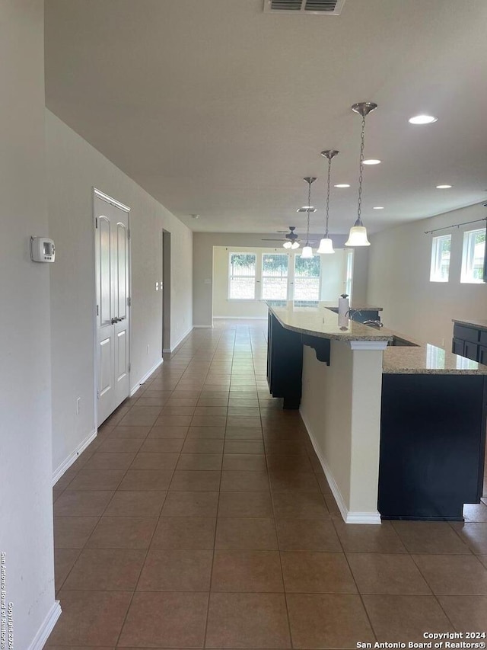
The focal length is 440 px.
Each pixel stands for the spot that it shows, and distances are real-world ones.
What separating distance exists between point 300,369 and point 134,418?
1695 millimetres

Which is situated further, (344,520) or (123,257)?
(123,257)

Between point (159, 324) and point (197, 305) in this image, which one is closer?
point (159, 324)

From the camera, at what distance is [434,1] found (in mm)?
1624

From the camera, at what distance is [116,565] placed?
2.05 m

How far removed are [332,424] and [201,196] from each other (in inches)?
149

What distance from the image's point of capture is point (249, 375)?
606 cm

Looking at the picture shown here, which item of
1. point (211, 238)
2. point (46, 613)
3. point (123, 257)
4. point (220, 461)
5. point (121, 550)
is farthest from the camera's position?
point (211, 238)

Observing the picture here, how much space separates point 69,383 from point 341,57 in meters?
2.60

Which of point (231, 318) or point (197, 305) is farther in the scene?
point (231, 318)

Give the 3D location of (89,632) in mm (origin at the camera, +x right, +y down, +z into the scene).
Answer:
(-584, 1162, 1661)

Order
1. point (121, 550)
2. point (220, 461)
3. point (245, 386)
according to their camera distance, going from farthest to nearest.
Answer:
point (245, 386)
point (220, 461)
point (121, 550)

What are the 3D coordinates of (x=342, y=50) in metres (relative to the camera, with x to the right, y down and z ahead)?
(0.44, -1.23, 1.96)

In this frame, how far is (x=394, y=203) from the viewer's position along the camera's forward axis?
19.9 feet

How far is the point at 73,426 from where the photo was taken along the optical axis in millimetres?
3188

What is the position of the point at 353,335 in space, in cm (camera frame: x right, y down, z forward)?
(58, 6, 231)

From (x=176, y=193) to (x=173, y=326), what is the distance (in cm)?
296

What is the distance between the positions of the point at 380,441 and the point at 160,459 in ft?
5.39

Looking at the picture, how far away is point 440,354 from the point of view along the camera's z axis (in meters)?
2.76

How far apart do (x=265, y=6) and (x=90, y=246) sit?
2.29 meters

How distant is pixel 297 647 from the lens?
1.60m

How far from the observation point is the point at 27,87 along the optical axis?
4.79ft

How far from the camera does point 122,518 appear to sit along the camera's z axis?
2.45 meters
